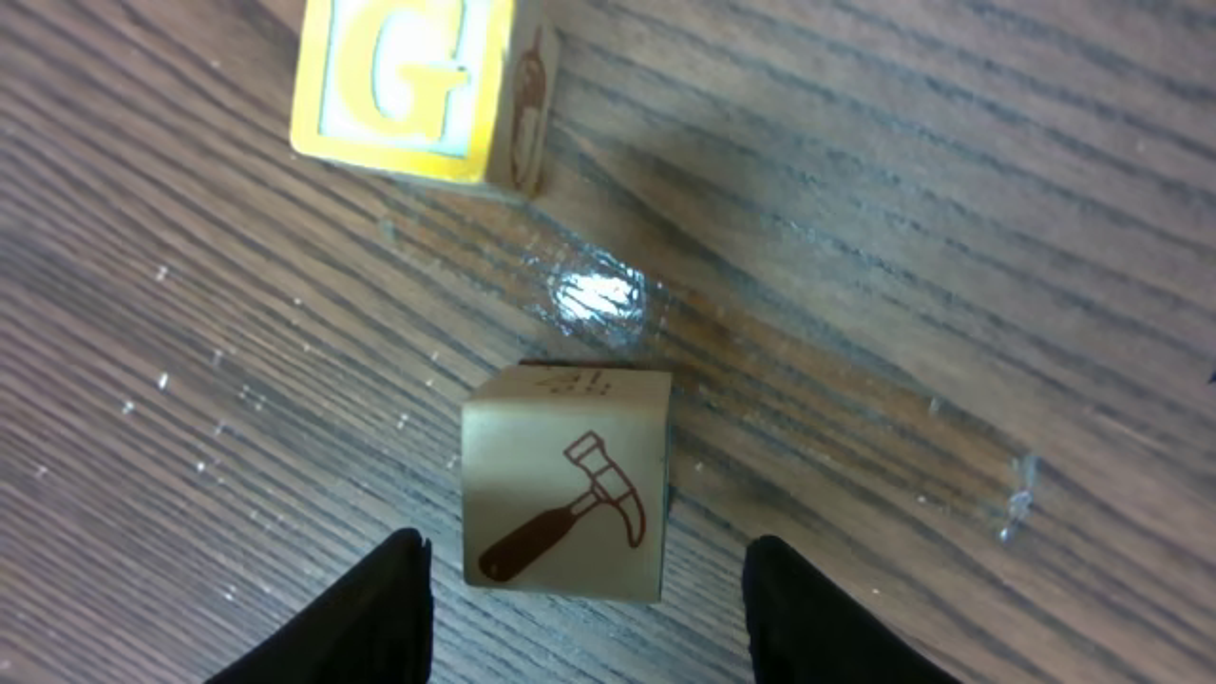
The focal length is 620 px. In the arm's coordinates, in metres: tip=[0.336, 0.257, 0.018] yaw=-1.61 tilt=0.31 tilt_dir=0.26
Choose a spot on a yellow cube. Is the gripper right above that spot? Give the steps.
Yellow cube: pixel (424, 75)
Spot straight below the gripper: (600, 565)
Error right in the image ≈ -0.024 m
Error up in the image ≈ 0.072 m
Image right, in the arm's axes = (cos(yaw), sin(yaw)) = (cos(-1.61), sin(-1.61)) = (-0.039, -0.999)
Image up, in the arm's axes = (-sin(yaw), cos(yaw)) = (0.999, -0.039)
Move = error right · image right + error up · image up = -0.024 · (-0.039, -0.999) + 0.072 · (0.999, -0.039) = (0.073, 0.021) m
Goal = tip + move = (0.336, 0.257) + (0.073, 0.021) = (0.409, 0.278) m
Distance to move = √(0.073² + 0.021²) = 0.076 m
Lined up (within 0.02 m)? 0.076 ≥ 0.02, so no
